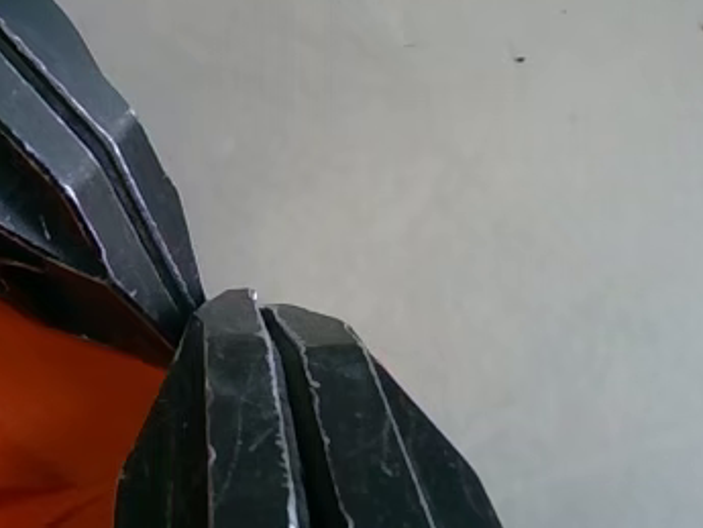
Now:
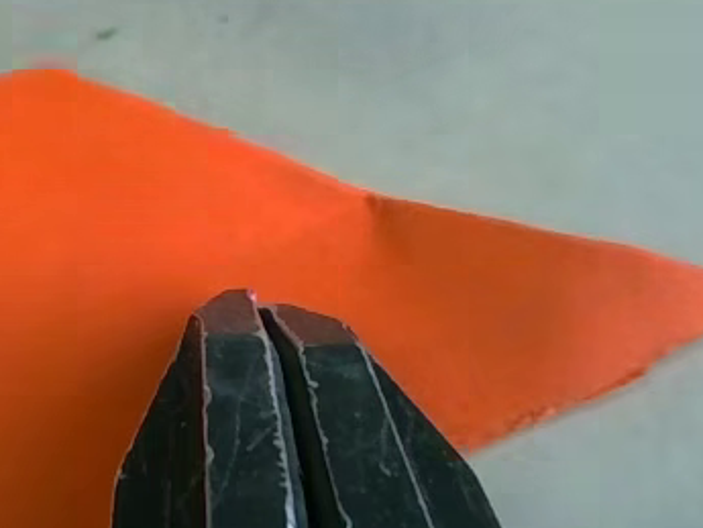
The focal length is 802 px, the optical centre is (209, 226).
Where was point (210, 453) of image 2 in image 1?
on the gripper
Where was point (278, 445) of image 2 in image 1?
on the gripper
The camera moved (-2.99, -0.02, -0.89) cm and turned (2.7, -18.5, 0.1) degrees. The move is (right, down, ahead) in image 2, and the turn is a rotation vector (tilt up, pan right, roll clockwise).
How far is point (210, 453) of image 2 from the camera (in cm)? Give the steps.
Match in image 1: it moves with the camera, so can't triangulate
Estimated depth ~ 6.3 cm
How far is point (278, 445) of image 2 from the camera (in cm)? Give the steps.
Match in image 1: it moves with the camera, so can't triangulate
Estimated depth ~ 6.5 cm
